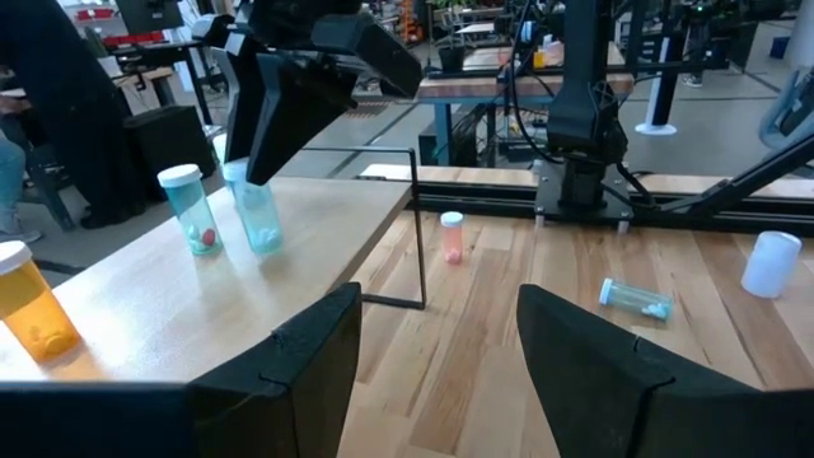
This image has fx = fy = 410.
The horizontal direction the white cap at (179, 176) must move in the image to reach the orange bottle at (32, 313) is left.
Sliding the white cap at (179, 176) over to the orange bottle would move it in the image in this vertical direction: down.
